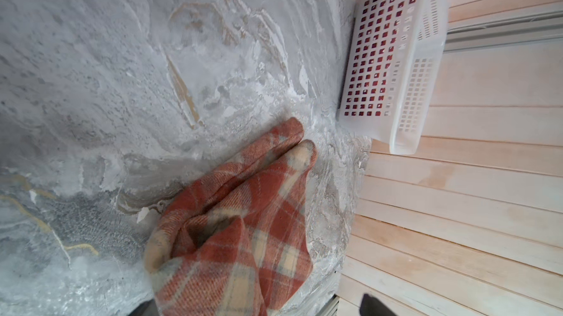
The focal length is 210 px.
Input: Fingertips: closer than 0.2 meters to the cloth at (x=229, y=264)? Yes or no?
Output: Yes
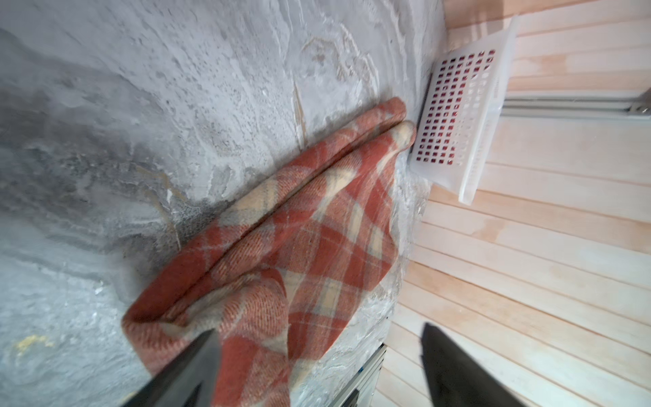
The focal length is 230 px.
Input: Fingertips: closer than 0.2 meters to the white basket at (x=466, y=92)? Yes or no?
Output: No
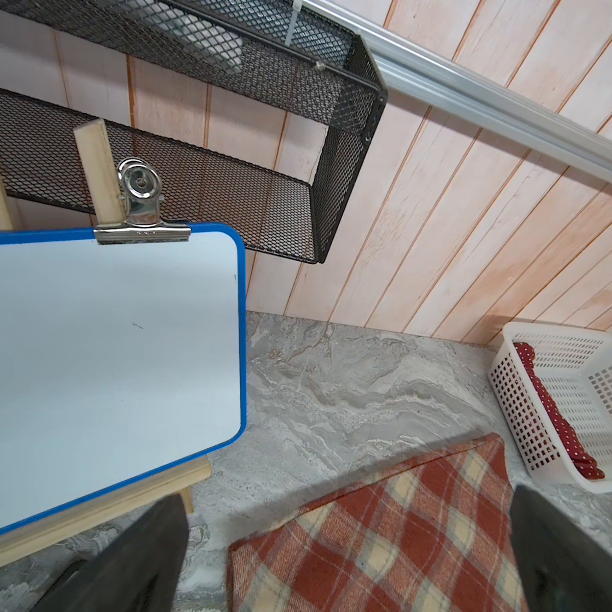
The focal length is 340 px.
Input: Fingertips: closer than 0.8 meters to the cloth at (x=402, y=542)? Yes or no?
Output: Yes
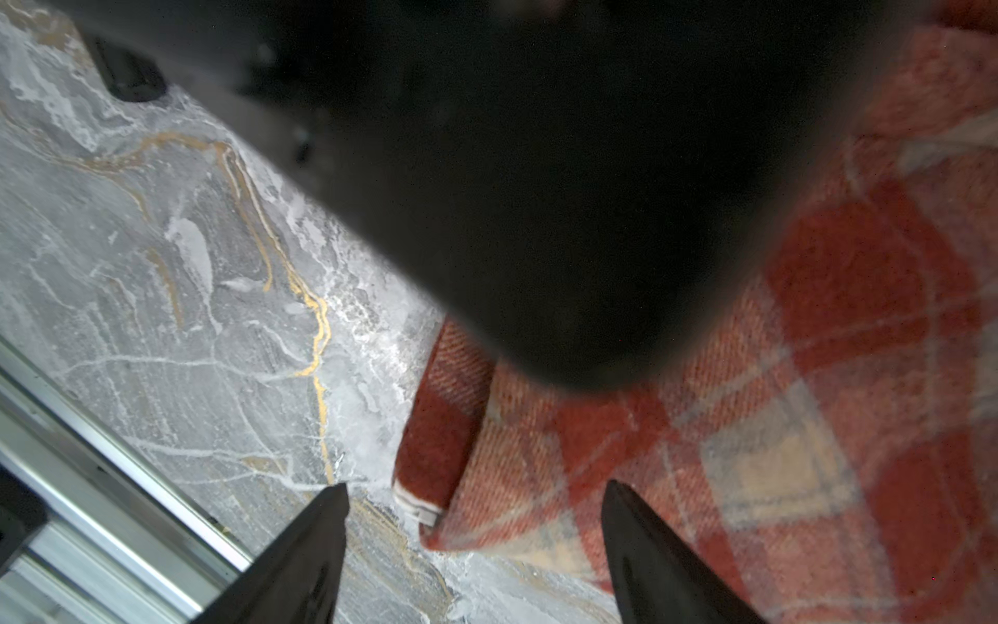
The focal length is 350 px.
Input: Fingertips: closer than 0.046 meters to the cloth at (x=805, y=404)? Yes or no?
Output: No
